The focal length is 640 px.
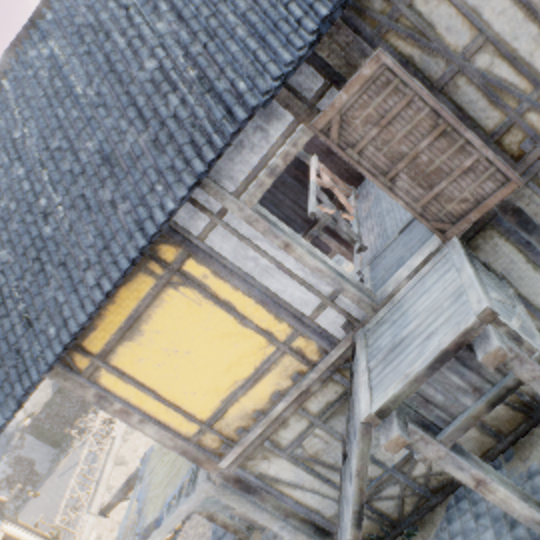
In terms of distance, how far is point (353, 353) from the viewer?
8361 mm

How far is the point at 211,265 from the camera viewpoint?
8.14 m

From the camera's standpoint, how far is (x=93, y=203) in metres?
8.17

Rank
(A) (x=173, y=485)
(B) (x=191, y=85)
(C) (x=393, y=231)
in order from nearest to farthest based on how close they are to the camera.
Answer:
(B) (x=191, y=85)
(C) (x=393, y=231)
(A) (x=173, y=485)

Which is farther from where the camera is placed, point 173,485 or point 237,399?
point 173,485

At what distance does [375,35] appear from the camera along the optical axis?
677 centimetres

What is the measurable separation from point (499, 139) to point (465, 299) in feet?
6.57

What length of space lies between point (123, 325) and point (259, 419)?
7.55 feet

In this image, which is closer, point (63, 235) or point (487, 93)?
point (487, 93)

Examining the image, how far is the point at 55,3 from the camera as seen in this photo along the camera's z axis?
9585 millimetres

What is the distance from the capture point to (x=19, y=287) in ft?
29.8

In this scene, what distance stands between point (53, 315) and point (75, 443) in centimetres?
3910

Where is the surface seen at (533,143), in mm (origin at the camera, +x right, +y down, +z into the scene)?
(3048, -1462, 7096)

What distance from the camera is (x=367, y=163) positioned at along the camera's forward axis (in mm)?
7258

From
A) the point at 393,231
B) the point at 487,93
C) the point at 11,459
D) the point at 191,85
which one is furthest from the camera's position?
the point at 11,459

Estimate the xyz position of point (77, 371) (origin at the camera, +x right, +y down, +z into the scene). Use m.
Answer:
(-2.57, 1.38, 9.07)

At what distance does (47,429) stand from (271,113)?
44.9 metres

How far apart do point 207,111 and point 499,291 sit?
152 inches

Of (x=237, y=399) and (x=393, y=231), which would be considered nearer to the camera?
(x=237, y=399)

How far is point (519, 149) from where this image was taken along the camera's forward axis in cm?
719

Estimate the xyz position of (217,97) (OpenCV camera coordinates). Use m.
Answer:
(-0.54, -1.87, 7.07)

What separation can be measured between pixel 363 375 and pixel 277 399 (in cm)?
196

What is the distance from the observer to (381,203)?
11.2m
